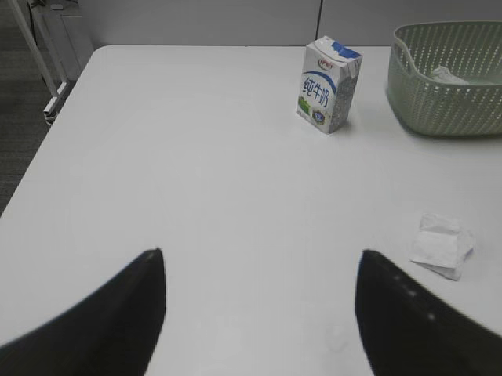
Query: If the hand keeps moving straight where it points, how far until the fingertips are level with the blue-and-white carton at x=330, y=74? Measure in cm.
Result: 38.1 centimetres along the approach axis.
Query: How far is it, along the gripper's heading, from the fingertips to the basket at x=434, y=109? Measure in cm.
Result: 36.9 centimetres along the approach axis.
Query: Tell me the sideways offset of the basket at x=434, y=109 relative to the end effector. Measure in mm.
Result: 215 millimetres right, approximately.
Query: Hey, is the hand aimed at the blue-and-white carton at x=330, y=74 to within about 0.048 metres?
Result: no
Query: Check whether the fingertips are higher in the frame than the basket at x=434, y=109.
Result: No.
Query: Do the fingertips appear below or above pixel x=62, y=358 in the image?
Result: In the image, the fingertips are above pixel x=62, y=358.
